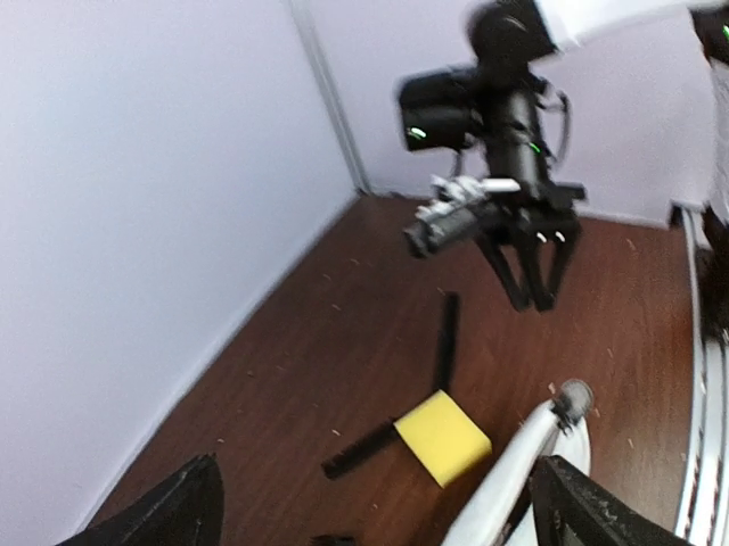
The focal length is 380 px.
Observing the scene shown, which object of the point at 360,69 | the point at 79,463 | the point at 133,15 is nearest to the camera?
the point at 133,15

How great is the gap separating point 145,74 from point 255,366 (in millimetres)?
499

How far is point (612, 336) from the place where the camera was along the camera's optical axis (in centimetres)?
43.6

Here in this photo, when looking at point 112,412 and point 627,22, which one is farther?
point 112,412

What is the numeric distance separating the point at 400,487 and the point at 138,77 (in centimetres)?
67.1

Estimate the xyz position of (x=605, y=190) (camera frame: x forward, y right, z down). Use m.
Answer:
(0.626, 0.439, -0.179)

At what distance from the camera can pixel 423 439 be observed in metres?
0.39

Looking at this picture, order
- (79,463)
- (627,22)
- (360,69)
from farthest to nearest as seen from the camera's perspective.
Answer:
(360,69), (79,463), (627,22)

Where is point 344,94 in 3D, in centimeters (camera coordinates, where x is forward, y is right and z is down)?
(78.6, -6.8, -42.4)

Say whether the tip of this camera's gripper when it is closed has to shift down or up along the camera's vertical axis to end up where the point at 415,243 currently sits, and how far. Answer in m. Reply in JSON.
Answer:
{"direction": "up", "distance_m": 0.082}

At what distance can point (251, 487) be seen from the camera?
42.8 cm

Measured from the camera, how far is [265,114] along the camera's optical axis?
26.39 inches

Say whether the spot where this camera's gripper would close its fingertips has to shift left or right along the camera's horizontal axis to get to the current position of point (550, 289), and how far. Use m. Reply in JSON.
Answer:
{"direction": "right", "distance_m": 0.146}

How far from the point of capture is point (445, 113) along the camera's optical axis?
297 mm

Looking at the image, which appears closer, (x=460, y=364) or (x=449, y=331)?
(x=460, y=364)

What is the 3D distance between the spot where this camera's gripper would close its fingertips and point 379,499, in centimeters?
34.3

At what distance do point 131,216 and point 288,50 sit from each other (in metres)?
0.46

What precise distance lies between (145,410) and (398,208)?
62.6 cm

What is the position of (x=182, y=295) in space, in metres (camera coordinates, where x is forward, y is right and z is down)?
(0.591, -0.323, 0.018)

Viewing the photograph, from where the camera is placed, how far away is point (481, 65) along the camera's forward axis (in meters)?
0.28

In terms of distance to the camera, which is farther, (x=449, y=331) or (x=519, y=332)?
(x=449, y=331)

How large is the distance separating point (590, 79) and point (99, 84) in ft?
2.50

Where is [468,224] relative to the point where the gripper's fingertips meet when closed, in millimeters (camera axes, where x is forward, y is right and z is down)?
(183, 68, -97)

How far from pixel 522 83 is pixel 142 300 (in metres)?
0.58

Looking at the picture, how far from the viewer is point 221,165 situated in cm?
61.5

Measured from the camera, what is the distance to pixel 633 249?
52.6 cm

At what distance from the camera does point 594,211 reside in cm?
66.6
